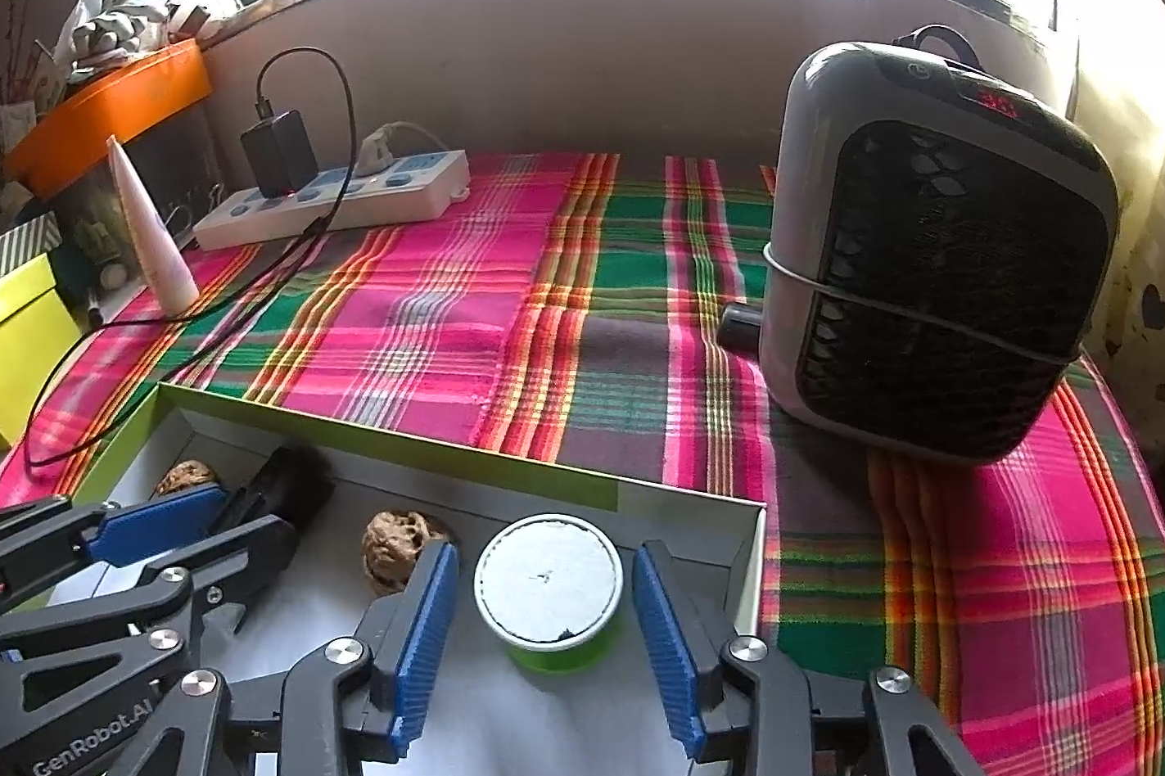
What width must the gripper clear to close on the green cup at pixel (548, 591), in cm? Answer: That'd be about 3.4 cm.
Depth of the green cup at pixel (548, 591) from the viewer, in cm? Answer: Approximately 10.7 cm.
